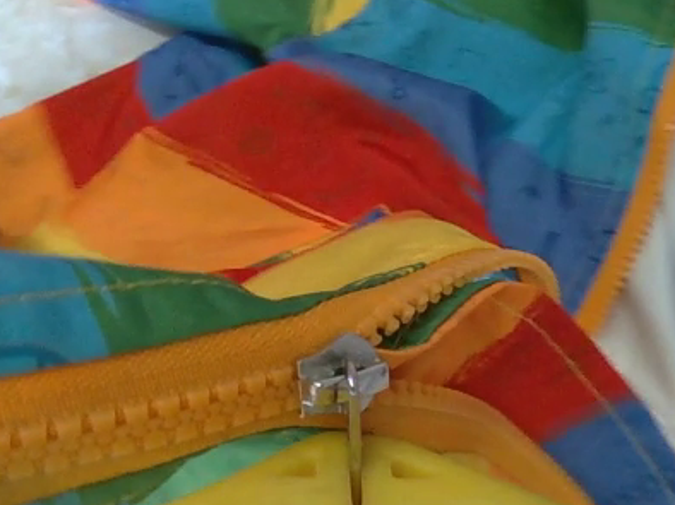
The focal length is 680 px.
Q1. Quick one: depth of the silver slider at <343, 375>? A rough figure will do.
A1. approx. 9cm

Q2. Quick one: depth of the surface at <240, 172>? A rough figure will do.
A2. approx. 28cm

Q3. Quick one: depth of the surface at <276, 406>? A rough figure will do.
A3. approx. 10cm

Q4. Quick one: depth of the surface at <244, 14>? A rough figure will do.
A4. approx. 31cm

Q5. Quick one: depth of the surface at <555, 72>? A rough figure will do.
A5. approx. 28cm

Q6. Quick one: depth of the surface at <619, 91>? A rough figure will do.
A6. approx. 25cm

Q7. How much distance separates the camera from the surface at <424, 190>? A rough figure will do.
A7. approx. 26cm

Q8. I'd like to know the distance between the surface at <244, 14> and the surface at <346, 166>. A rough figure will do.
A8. approx. 10cm

